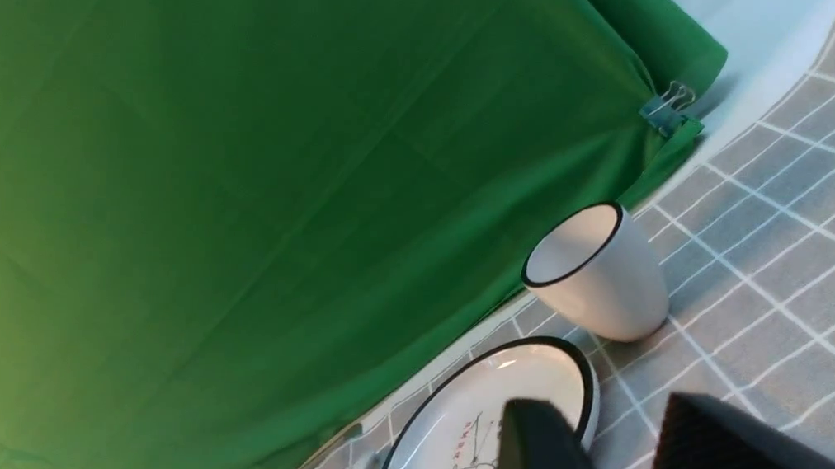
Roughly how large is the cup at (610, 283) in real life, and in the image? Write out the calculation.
Actual span ≈ 9.4 cm
Edges: (555, 228), (656, 329)
Apparent span = √((656 − 555)² + (329 − 228)²) = 143 px
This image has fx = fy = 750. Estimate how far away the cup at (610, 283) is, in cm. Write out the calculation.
Depth = focal length × actual span ÷ apparent span = 750 × 9.4 ÷ 143 = 49.3 cm
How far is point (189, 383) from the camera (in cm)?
73.8
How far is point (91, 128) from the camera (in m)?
0.659
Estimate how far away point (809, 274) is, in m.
0.423
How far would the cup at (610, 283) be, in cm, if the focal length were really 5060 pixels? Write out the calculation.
Depth = focal length × actual span ÷ apparent span = 5060 × 9.4 ÷ 143 = 332.6 cm
